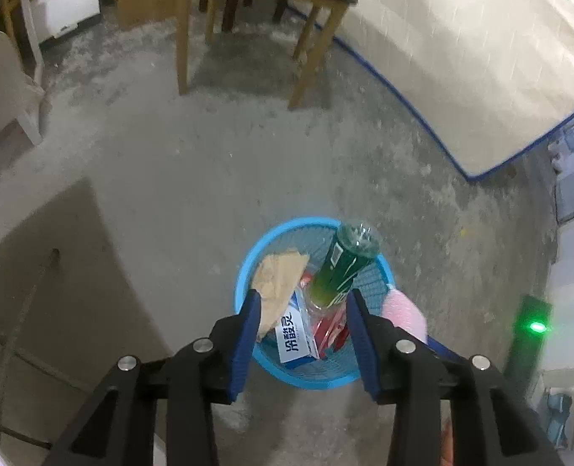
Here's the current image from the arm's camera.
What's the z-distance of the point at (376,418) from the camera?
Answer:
Close to 20.0 in.
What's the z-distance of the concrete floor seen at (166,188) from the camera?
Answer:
Close to 21.7 in.
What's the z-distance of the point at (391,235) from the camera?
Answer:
Close to 26.8 in.
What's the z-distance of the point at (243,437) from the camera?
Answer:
Close to 16.8 in.
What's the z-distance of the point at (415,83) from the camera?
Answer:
Close to 32.5 in.
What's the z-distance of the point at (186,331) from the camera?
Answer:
Close to 18.6 in.
